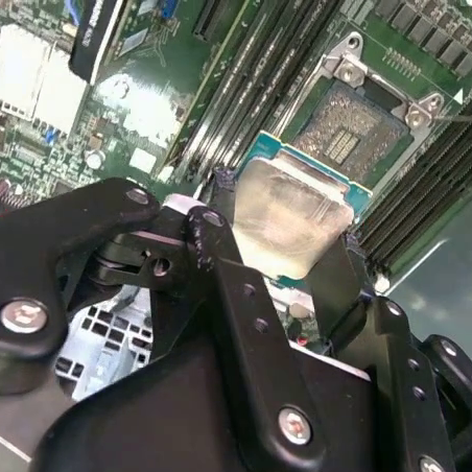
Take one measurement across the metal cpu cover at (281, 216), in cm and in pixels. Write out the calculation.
True span ≈ 4.0 cm
Edges: (235, 190), (331, 244)
Span in pixels = sqrt((331 - 235)^2 + (244 - 190)^2) = 110 px
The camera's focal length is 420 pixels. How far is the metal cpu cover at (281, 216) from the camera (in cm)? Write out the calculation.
Distance = focal length * true span / span in pixels = 420 * 4.0 / 110 = 15.3 cm
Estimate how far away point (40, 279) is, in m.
0.068
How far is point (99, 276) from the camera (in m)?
0.097
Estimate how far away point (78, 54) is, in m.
0.150
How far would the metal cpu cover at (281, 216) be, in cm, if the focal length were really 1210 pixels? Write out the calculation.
Distance = focal length * true span / span in pixels = 1210 * 4.0 / 110 = 44.0 cm
